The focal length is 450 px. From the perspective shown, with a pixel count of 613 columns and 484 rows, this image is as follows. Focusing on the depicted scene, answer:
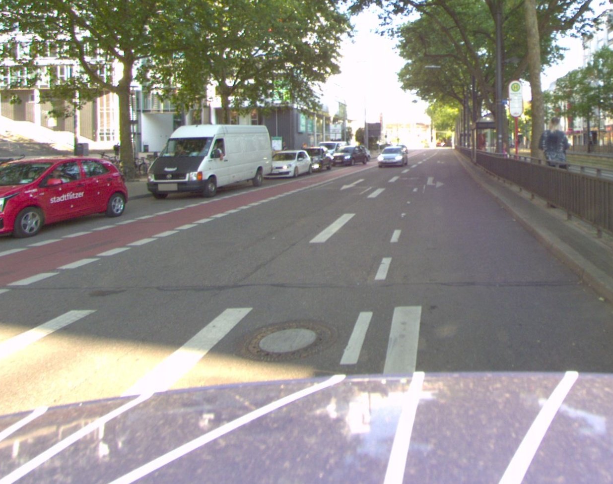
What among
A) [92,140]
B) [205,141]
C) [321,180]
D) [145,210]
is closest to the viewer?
[145,210]

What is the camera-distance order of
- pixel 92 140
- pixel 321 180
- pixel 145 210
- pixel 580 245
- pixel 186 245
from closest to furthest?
pixel 580 245
pixel 186 245
pixel 145 210
pixel 321 180
pixel 92 140

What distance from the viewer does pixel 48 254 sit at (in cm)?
899

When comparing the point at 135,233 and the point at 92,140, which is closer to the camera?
the point at 135,233

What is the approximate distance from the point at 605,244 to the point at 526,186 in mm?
5180

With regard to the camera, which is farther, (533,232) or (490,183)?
(490,183)

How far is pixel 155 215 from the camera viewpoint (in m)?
13.2

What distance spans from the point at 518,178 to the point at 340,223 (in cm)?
507

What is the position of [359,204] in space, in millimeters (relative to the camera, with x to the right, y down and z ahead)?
(1502, -1008, 12670)

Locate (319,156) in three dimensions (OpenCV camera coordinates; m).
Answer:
(0.92, -5.35, 29.09)

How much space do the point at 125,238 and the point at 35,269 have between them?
221cm

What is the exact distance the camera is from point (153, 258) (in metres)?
8.14

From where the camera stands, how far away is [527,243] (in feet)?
22.4

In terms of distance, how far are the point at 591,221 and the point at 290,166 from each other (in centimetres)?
1922

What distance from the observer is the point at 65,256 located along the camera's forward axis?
8804mm

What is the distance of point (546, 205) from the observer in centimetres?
826

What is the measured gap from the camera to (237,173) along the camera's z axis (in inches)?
693

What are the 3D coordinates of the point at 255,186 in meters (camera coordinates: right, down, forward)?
(-1.92, -2.34, 19.58)

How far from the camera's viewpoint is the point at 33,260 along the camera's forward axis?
876 cm

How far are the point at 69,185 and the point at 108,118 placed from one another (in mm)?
66100

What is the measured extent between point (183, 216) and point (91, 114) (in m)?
63.7

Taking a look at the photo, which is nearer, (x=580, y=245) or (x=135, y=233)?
(x=580, y=245)

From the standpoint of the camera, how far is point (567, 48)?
36134 mm
